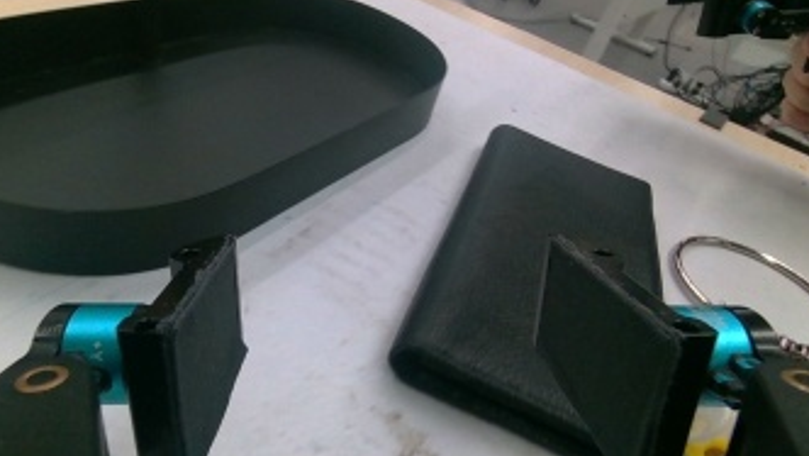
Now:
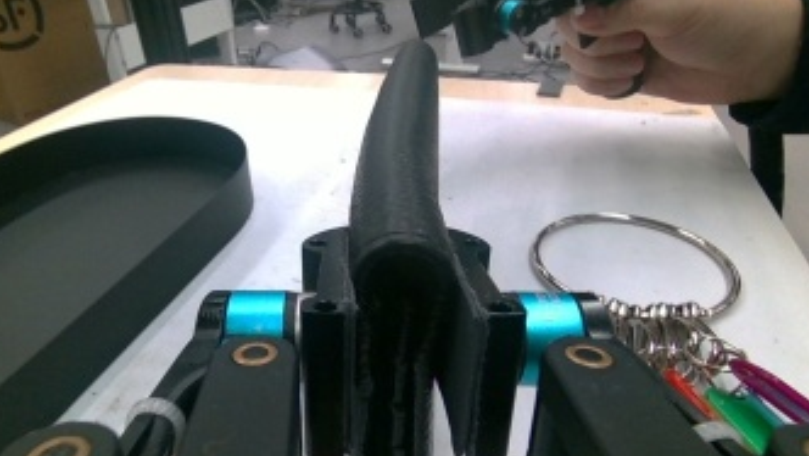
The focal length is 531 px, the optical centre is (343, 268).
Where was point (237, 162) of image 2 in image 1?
[431, 80]
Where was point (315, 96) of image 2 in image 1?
[495, 41]
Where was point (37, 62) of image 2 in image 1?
out of view
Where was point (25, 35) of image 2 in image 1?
out of view
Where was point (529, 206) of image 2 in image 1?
[678, 214]
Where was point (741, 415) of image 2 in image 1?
out of view
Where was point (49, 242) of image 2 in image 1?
[249, 81]
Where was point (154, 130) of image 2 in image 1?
[357, 16]
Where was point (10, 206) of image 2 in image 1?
[217, 36]
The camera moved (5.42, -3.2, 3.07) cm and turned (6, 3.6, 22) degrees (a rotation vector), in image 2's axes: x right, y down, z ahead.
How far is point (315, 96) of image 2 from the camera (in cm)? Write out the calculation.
In image 1: (495, 41)
Lens distortion: small
Corrected for the turn = (495, 41) rotated by (-6, -3.6, -22) degrees = (374, 73)
Parallax in x = 374 - 315 = 59 px
Pixels from centre = 374 - 343 = 31 px
Depth = (focal length * move right - pixels from centre * move ahead) / parallax = (531 * 5.42 - 31 * 3.07) / 59 = (2878.02 - 95.17) / 59 = 2782.85 / 59 = 47.2 cm
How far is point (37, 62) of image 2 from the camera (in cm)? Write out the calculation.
In image 1: out of view, so can't triangulate
Depth by eye ~ 217.0 cm
